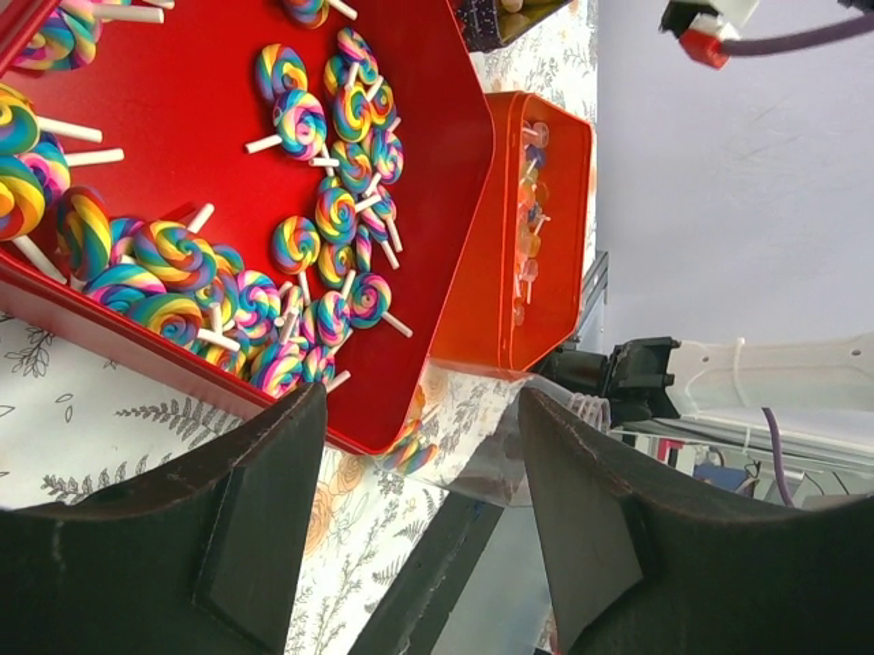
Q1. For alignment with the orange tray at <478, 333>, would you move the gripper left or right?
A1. Right.

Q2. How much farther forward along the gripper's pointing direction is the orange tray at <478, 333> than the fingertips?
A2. 14.3 cm.

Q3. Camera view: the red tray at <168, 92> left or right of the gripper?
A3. Left.

